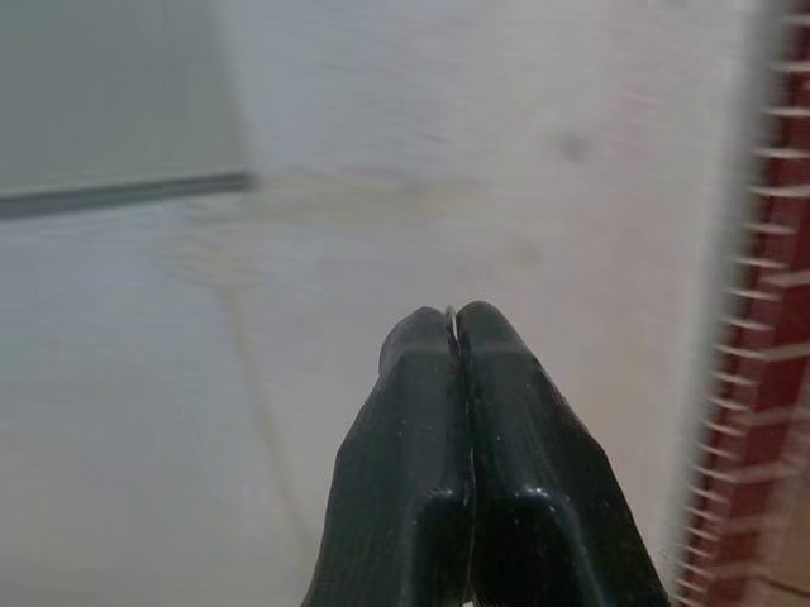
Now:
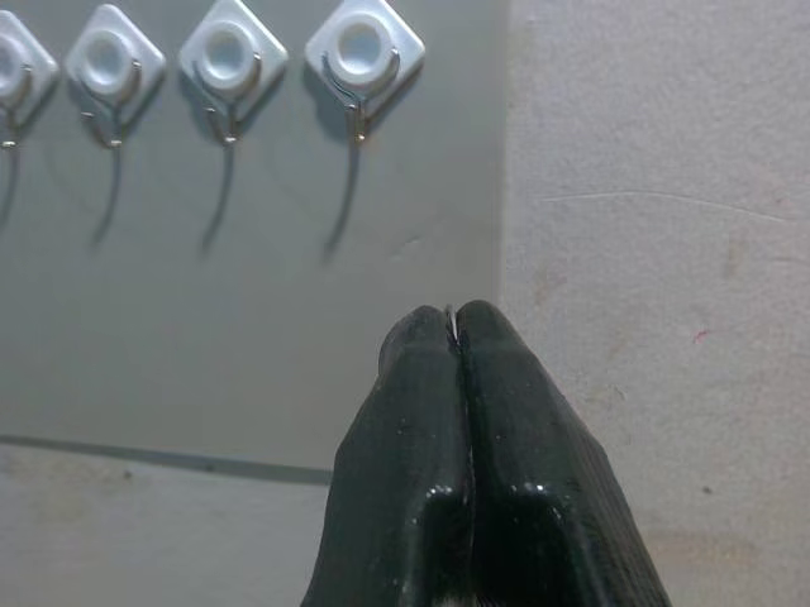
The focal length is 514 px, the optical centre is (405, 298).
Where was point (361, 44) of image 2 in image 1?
out of view
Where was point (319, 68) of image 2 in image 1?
out of view
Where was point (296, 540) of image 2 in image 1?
[70, 266]
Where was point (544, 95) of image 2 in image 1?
out of view
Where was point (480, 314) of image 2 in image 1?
on the gripper
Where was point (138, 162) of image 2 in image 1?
out of view
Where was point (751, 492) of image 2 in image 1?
[447, 125]
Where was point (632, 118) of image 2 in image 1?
out of view
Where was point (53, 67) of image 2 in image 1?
out of view
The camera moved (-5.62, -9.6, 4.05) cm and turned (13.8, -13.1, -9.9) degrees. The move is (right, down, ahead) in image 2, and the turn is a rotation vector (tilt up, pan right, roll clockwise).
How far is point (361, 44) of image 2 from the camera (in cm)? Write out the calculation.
Same point in image 1: out of view, so can't triangulate
Depth ≈ 20.8 cm
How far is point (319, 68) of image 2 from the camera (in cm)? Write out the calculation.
Same point in image 1: out of view, so can't triangulate
Depth ≈ 21.4 cm
